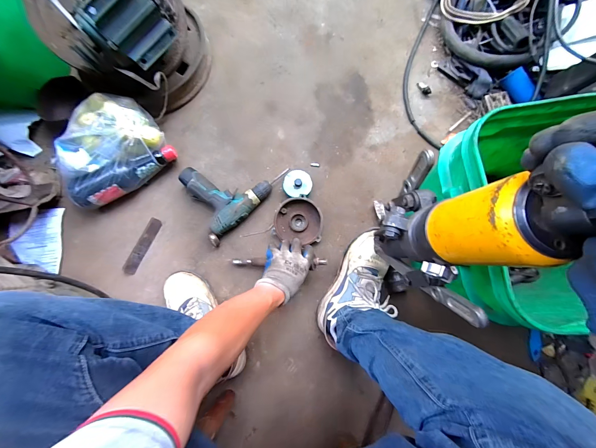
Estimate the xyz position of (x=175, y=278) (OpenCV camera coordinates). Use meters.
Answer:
(-0.295, 0.131, 0.630)

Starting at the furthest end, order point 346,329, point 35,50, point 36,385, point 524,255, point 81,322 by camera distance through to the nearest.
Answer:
point 35,50 → point 346,329 → point 81,322 → point 36,385 → point 524,255

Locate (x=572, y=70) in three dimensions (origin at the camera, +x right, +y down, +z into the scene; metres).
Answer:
(0.564, -0.315, 0.537)

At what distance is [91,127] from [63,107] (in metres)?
0.259

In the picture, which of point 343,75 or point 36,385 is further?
point 343,75

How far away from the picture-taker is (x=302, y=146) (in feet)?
2.324

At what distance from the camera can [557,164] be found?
0.131 metres

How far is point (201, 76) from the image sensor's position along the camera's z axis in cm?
71.6

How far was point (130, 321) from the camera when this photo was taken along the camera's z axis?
354 mm

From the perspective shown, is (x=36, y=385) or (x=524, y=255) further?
(x=36, y=385)

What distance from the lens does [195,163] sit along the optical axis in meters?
0.704

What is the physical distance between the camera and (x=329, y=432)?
0.591m

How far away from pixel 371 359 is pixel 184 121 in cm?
72.9

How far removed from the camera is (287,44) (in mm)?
722

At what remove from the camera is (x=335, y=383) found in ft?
2.010

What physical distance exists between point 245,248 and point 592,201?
625 mm

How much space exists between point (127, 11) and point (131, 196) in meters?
0.406

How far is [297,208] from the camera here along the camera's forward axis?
0.669 metres

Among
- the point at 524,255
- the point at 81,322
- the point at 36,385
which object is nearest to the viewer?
the point at 524,255

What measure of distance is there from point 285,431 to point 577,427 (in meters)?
0.567

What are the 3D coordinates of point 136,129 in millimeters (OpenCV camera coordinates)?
(-384, -222, 618)

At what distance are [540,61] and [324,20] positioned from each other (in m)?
0.528

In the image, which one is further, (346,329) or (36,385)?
(346,329)
